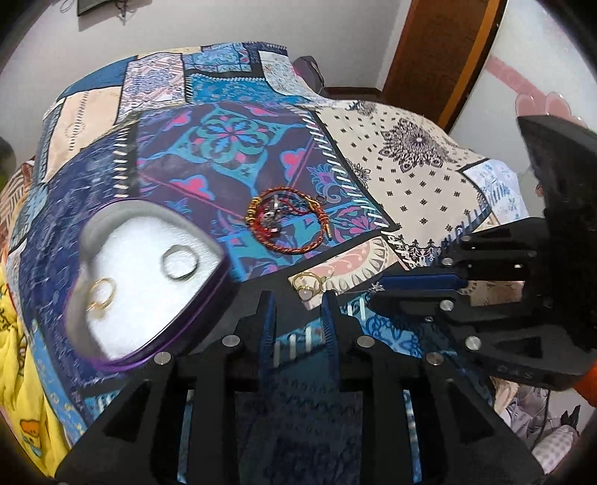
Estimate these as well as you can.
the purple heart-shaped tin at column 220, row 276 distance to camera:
11 cm
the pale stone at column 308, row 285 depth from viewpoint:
14 cm
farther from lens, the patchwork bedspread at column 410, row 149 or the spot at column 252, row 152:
the patchwork bedspread at column 410, row 149
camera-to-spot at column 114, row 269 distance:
10 cm
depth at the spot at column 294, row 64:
122 cm
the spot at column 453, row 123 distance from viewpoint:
89 cm
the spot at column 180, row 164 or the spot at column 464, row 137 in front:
the spot at column 180, row 164
